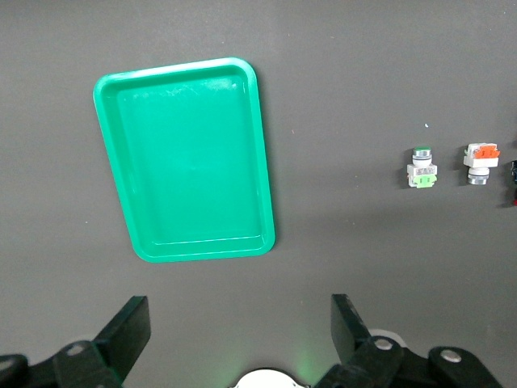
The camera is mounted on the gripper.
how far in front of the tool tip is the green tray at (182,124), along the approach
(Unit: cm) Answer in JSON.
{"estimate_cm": 37.7}
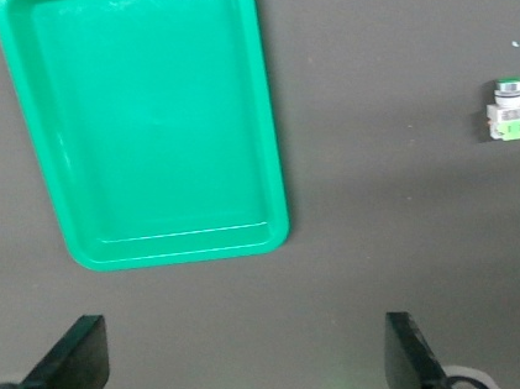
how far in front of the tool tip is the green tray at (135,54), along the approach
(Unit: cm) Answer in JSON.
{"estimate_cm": 36.4}
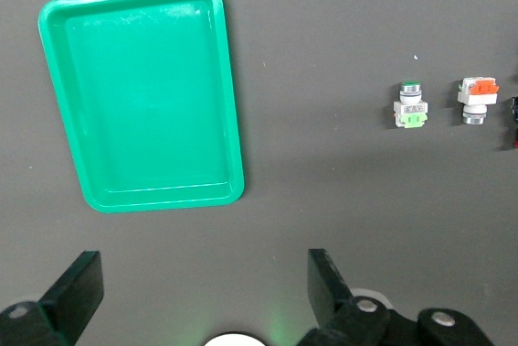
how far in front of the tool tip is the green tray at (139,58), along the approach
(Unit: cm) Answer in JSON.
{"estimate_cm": 37.6}
